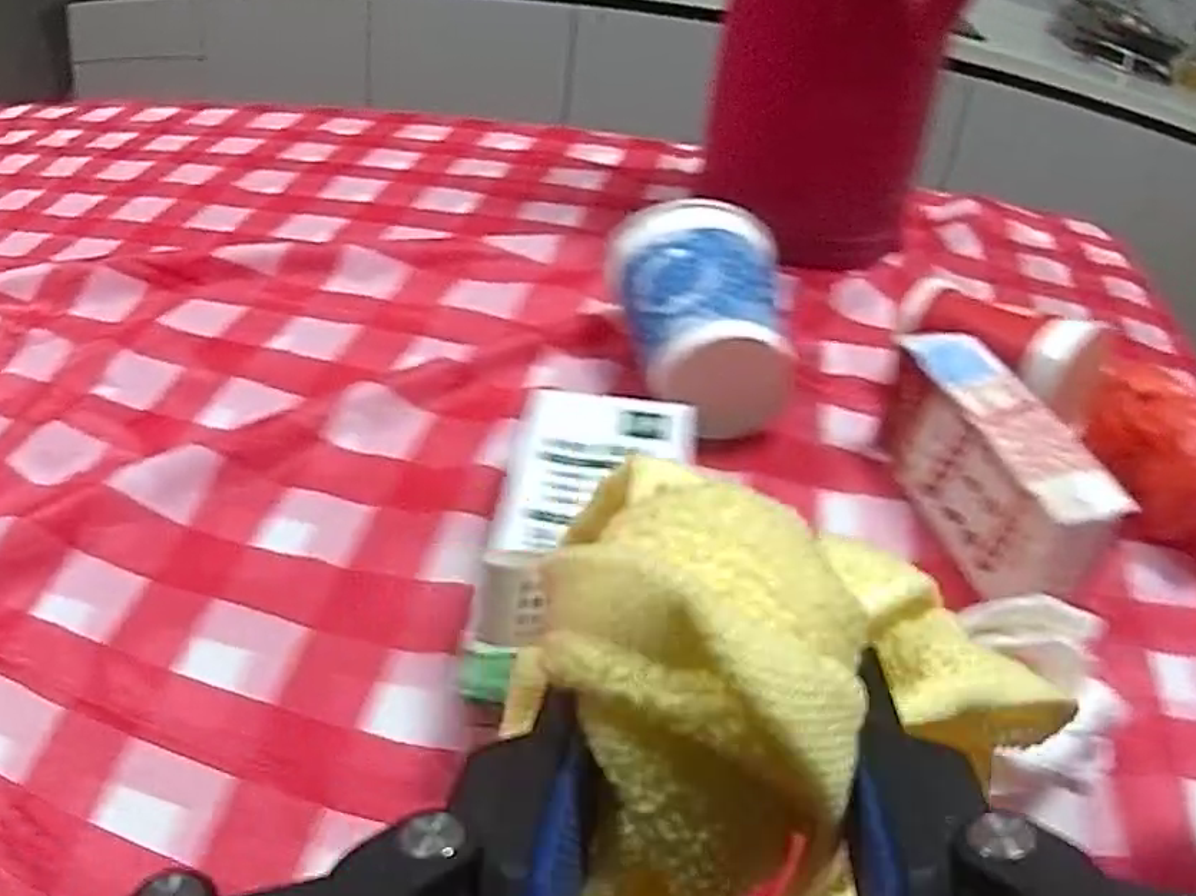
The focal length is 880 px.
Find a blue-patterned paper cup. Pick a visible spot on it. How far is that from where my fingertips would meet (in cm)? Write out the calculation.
Where the fingertips would meet: pixel (710, 677), depth ≈ 13.1 cm
Blue-patterned paper cup: pixel (695, 271), depth ≈ 33.3 cm
Ahead = object depth - fingertip depth = 33.3 - 13.1 = 20.2 cm
Right of the fingertips ≈ -0.6 cm
Down from the fingertips ≈ -10.3 cm
Total distance = √(ahead² + right² + down²) = √(20.2² + (-0.6)² + (-10.3)²) = 22.7 cm
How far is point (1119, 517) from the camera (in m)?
0.266
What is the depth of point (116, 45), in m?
1.542
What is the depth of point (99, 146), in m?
0.509
